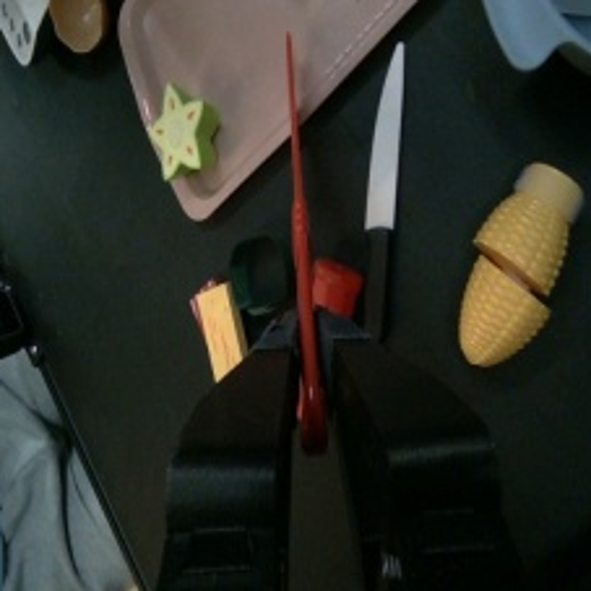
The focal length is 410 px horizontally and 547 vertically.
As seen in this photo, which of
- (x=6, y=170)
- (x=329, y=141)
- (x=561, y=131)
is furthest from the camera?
(x=6, y=170)

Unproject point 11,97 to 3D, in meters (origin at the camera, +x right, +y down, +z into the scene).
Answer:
(-0.311, -0.162, 0.432)

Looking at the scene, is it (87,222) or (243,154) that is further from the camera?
(87,222)

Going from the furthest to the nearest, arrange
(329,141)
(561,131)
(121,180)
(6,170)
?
(6,170) > (121,180) > (329,141) > (561,131)

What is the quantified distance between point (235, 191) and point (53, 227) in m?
0.228

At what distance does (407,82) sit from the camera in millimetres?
246

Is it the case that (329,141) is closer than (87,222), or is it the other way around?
(329,141)

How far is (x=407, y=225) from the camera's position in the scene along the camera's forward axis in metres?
0.251

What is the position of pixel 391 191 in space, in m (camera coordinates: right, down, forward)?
(0.059, -0.048, 0.250)

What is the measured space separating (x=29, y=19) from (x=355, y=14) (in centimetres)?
31.3

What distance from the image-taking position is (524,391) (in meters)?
0.227

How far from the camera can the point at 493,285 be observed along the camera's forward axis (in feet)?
0.663

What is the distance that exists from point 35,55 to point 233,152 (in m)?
0.241

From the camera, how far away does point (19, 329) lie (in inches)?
16.78

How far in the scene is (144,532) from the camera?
0.369m

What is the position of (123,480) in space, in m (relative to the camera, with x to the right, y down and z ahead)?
(-0.160, 0.129, 0.378)

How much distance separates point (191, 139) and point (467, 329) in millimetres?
200

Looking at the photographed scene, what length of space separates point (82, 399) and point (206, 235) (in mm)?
198

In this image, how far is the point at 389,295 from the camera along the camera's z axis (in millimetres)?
256

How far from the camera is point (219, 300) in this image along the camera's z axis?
288 mm

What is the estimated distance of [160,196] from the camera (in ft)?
1.115

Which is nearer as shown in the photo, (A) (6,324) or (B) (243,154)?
(B) (243,154)

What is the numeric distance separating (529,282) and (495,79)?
0.295 ft
